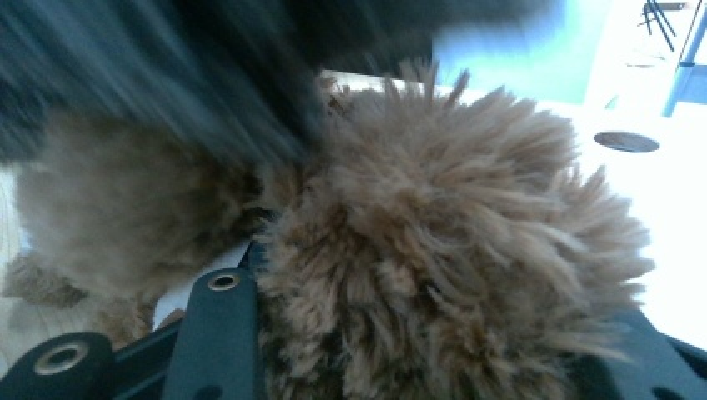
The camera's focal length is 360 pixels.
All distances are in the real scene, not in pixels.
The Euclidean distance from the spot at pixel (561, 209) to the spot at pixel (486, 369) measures 32 millimeters.
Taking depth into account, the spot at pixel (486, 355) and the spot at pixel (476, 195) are 27 millimeters apart.
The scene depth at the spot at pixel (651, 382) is 52 millimeters.
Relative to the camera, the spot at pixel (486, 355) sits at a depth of 60 millimeters.
